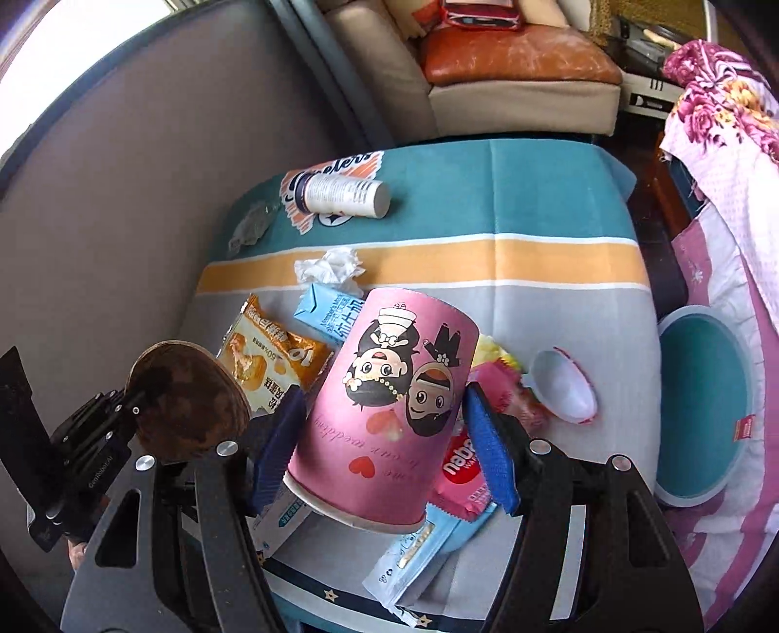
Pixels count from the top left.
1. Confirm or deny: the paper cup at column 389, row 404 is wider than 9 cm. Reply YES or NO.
NO
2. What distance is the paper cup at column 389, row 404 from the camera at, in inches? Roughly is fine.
The camera is 4 in from the paper cup at column 389, row 404.
